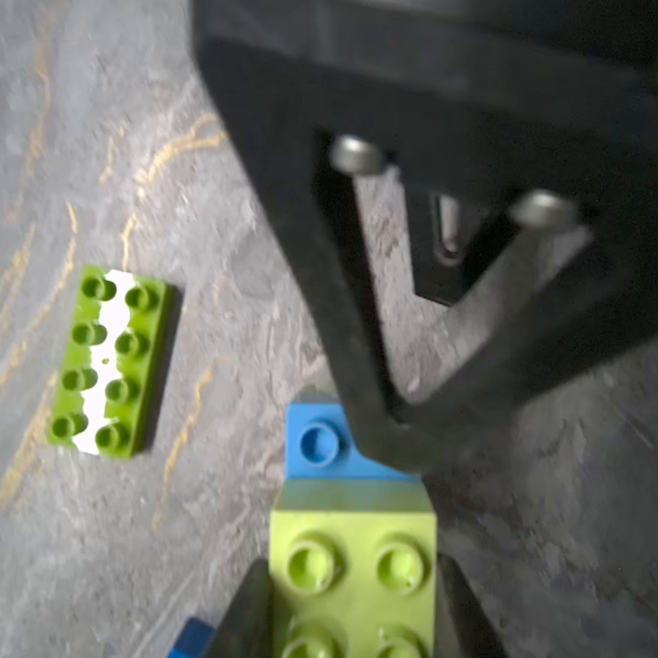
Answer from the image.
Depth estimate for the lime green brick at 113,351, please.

16.7 cm.

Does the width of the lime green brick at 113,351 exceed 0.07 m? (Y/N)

N.

